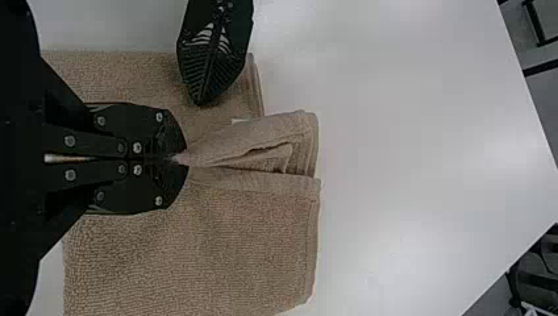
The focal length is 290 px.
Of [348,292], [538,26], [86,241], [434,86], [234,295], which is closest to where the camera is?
[86,241]

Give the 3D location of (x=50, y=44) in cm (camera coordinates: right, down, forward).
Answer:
(-18.0, -8.7, 21.9)

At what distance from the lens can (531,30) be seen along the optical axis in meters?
1.972

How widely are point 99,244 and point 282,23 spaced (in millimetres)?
262

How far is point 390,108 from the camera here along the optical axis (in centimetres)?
34.7

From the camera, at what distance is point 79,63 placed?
221 millimetres

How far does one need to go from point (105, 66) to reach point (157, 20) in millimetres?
63

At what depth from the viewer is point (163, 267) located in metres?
0.225

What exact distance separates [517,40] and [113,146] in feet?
8.332

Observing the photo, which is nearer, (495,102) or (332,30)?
(332,30)

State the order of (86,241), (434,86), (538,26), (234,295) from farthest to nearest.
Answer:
1. (538,26)
2. (434,86)
3. (234,295)
4. (86,241)

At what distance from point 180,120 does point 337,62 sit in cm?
18.5

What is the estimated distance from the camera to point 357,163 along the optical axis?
1.054 ft

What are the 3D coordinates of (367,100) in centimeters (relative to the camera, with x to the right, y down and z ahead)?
(9.9, -6.6, 33.5)

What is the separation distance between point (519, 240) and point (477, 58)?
10.79 inches

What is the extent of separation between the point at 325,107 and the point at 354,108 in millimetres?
39

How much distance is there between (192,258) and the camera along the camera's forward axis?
0.236 metres

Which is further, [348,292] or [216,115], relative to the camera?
[348,292]

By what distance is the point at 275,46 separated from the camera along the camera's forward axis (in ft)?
0.969

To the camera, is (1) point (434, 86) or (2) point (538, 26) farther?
(2) point (538, 26)

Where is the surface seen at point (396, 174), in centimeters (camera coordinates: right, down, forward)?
(13.6, 2.1, 34.1)

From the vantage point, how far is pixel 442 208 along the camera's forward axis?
364 millimetres

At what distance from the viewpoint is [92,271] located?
205mm
